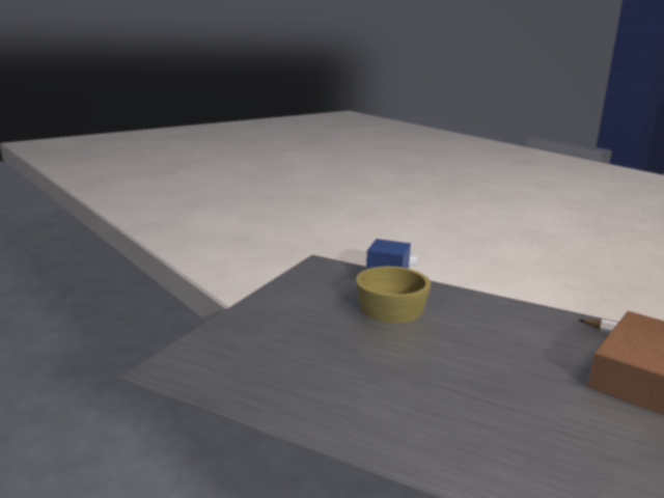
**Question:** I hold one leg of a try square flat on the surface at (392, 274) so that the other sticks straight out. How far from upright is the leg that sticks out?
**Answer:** 81 deg

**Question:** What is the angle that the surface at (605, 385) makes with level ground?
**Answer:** 90 deg

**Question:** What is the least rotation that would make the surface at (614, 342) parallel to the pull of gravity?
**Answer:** 90 deg

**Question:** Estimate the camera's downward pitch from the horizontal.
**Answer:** 21 deg

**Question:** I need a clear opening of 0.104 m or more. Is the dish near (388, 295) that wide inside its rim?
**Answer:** no

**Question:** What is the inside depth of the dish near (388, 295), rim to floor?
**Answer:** 0.021 m

